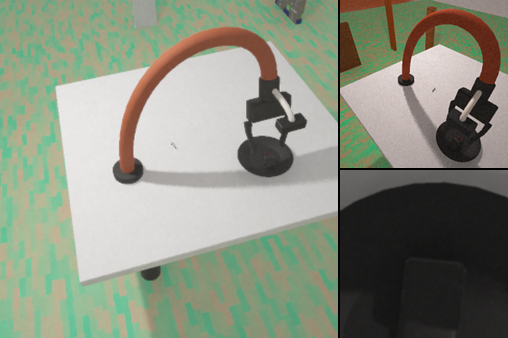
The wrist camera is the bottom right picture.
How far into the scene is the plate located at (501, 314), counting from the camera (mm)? 184
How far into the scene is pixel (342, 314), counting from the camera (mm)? 181
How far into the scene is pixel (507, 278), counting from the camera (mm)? 180
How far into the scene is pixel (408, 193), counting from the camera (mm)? 167
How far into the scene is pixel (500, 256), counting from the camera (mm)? 177
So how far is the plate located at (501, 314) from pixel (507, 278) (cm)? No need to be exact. 2
